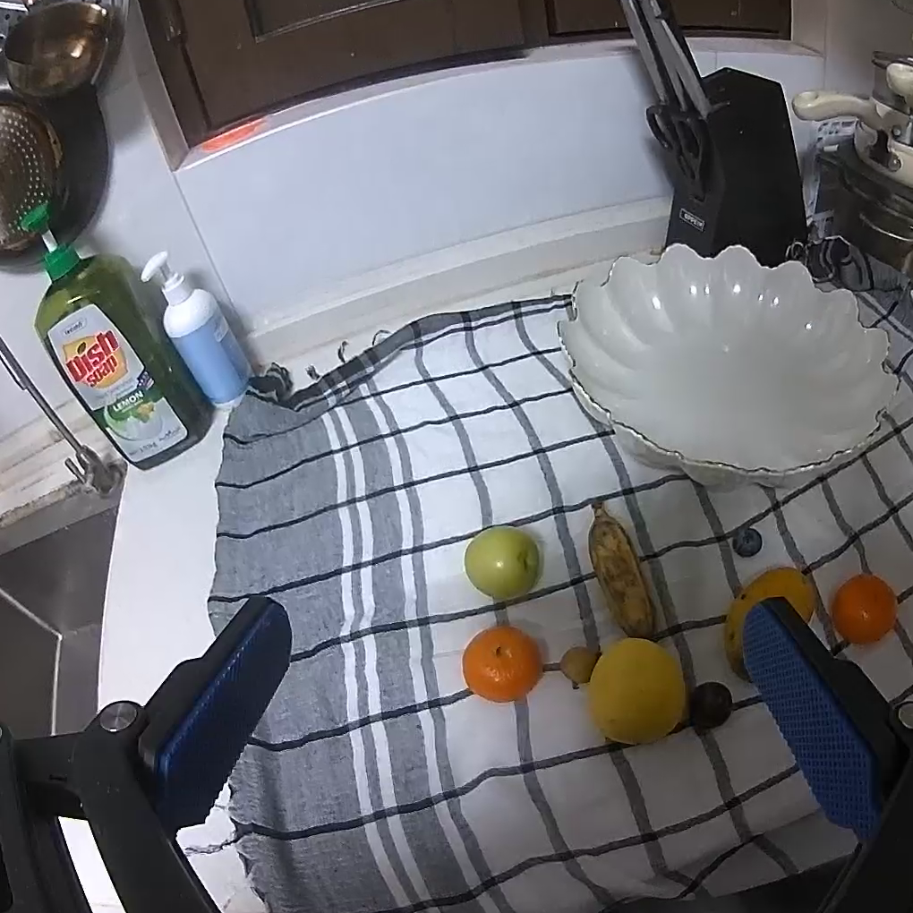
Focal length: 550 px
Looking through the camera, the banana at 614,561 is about 34.6 cm away.
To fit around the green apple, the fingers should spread 4.9 cm.
